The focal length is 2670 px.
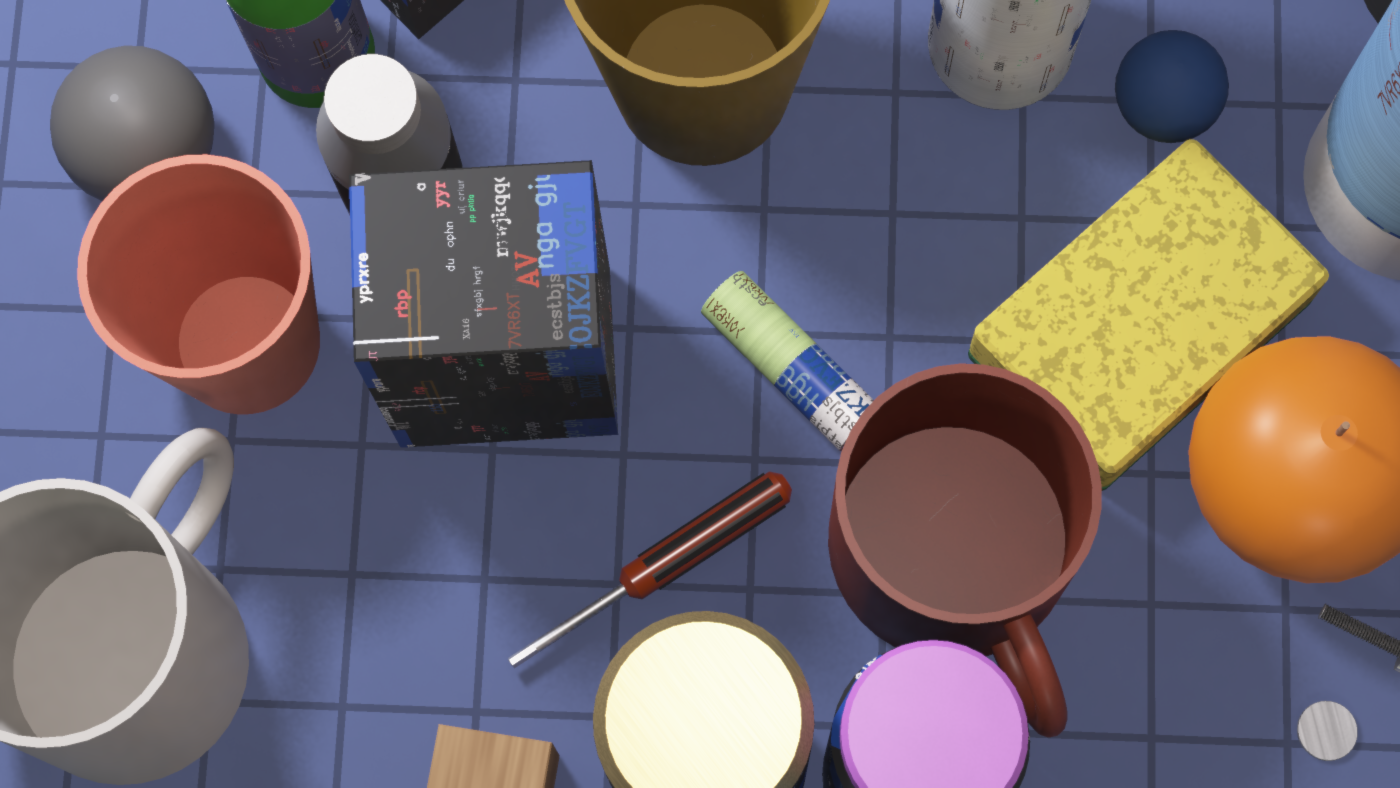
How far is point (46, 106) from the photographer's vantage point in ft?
3.190

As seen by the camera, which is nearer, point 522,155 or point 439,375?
point 439,375

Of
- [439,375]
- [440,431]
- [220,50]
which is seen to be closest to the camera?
[439,375]

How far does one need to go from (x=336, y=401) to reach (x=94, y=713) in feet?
0.446

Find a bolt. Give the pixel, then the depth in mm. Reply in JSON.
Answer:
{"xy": [1362, 631], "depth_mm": 908}

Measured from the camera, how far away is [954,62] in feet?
3.079

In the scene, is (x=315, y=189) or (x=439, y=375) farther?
(x=315, y=189)

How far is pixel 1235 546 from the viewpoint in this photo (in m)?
0.885

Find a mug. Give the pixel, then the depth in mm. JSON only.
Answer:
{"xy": [967, 519], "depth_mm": 925}

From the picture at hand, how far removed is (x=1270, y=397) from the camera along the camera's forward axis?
86.5 centimetres

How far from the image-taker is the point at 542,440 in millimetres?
938

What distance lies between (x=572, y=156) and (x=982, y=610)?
22.0 cm

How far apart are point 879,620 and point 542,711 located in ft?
0.397

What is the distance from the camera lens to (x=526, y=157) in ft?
3.164

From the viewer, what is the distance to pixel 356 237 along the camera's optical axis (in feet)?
2.739

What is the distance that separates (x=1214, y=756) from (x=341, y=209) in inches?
14.27

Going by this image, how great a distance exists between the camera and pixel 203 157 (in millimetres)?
867

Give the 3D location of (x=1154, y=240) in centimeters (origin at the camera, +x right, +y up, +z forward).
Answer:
(15.7, 5.3, 92.0)

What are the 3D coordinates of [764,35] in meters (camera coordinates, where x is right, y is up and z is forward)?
(0.023, 0.130, 0.970)
